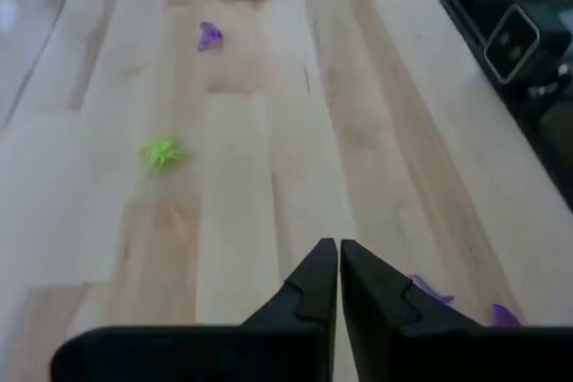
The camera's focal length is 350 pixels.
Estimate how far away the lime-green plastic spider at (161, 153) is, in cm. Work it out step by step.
Physical span: about 2.4 cm
Edges: (145, 160), (180, 146)
Apparent span = sqrt((180 - 145)^2 + (160 - 146)^2) = 38 px
Depth = focal length * physical span / apparent span = 350 * 2.4 / 38 = 22.1 cm
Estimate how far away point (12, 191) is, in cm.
20.1
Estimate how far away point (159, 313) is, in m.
0.169
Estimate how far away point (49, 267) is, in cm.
17.8
